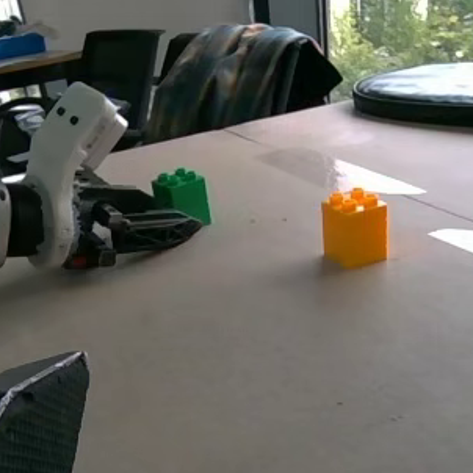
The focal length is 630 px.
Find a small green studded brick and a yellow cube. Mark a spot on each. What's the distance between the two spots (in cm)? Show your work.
Small green studded brick: pixel (179, 190), depth ~ 46.1 cm
Yellow cube: pixel (353, 218), depth ~ 38.3 cm
Gap across the image ~ 11.9 cm
Depth gap = 46.1 - 38.3 = 7.8 cm
Distance = sqrt(gap across the image**2 + depth gap**2) = sqrt(11.9**2 + 7.8**2) = 14.2 cm
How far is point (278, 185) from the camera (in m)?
0.547
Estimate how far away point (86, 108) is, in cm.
39.1
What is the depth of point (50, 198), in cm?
38.9
